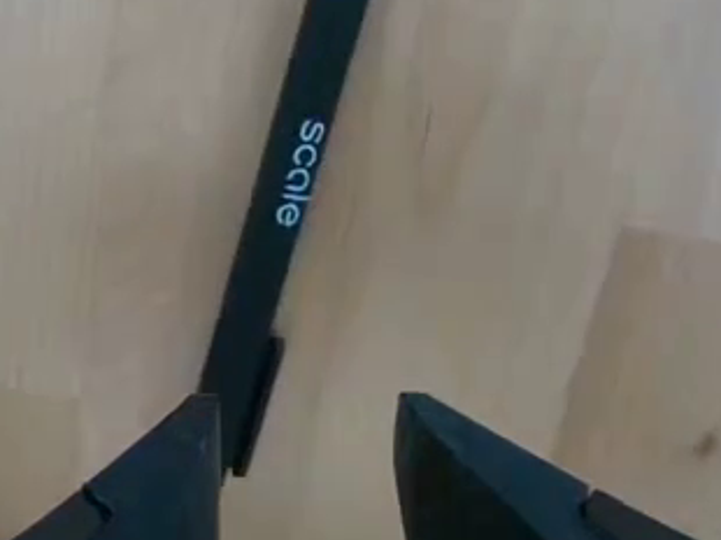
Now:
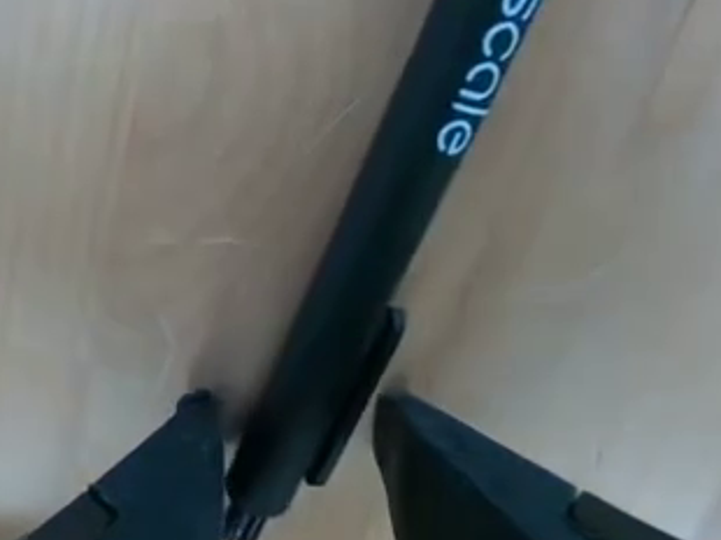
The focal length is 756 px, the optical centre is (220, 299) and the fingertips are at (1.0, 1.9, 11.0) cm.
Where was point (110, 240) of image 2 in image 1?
[89, 303]
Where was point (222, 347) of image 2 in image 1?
[170, 378]
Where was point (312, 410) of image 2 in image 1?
[232, 415]
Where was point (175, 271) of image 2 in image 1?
[135, 322]
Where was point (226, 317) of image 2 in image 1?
[171, 355]
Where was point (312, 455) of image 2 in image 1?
[232, 449]
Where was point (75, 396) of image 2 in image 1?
[72, 427]
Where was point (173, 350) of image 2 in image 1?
[138, 382]
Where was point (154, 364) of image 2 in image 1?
[126, 394]
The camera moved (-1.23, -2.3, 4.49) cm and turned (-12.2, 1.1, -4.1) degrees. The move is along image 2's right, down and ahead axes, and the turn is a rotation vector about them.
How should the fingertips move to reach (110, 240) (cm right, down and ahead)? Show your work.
Match in image 1: (89, 303)
Lens distortion: small
With the camera's turn undone = (89, 303) rotated by (12.2, -1.1, 4.1) degrees = (77, 129)
Disparity in y = 129 - 240 = -111 px
Pixels from centre = 129 - 299 = -170 px
Depth = (focal length * move down - pixels from centre * move ahead) / disparity = (756 * (-2.3) - (-170) * 4.49) / (-111) = (-1738.8 - (-763.3)) / (-111) = -975.5 / (-111) = 8.8 cm
Right of the camera = (x - centre x) * depth / focal length = (110 - 220) * 8.8 / 756 = -1.3 cm
Down from the camera = (y - centre y) * depth / focal length = (240 - 299) * 8.8 / 756 = -0.7 cm
Offset = (right, down, depth) - fingertips = (-1.3, -0.7, 8.8) - (1.0, 1.9, 11.0) = (-2.3, -2.6, -2.2) cm
Between the fingers? no
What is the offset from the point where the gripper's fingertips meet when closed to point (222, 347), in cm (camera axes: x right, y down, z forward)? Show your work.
Match in image 1: (170, 378)
Lens distortion: small
With the camera's turn undone = (170, 378) rotated by (12.2, -1.1, 4.1) degrees = (156, 212)
Disparity in y = 212 - 347 = -135 px
Pixels from centre = 212 - 299 = -87 px
Depth = (focal length * move down - pixels from centre * move ahead) / disparity = (756 * (-2.3) - (-87) * 4.49) / (-135) = (-1738.8 - (-390.63)) / (-135) = -1348.17 / (-135) = 10.0 cm
Right of the camera = (x - centre x) * depth / focal length = (222 - 220) * 10.0 / 756 = 0.0 cm
Down from the camera = (y - centre y) * depth / focal length = (347 - 299) * 10.0 / 756 = 0.6 cm
Offset = (right, down, depth) - fingertips = (0.0, 0.6, 10.0) - (1.0, 1.9, 11.0) = (-1.0, -1.3, -1.0) cm
Between the fingers? maybe
